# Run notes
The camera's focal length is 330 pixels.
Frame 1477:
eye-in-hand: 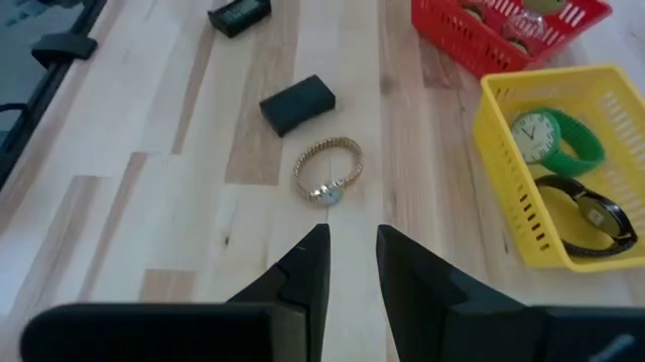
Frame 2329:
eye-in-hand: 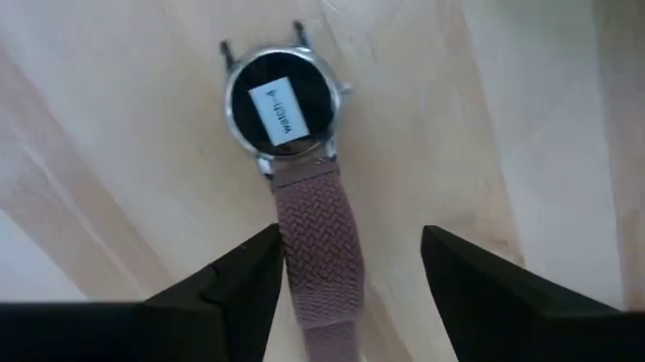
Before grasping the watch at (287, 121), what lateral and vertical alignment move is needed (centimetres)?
Go 2.2 cm left and 3.8 cm up.
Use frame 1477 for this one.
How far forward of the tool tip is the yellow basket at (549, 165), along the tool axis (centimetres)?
The yellow basket at (549, 165): 15.1 cm.
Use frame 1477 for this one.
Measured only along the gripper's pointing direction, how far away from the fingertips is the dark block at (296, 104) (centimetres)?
About 20.2 cm along the axis.
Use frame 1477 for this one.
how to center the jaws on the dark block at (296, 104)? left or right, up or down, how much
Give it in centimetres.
Just 3.5 cm left and 2.0 cm up.
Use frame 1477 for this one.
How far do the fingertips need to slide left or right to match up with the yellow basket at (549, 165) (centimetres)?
For the yellow basket at (549, 165): 16.9 cm right.
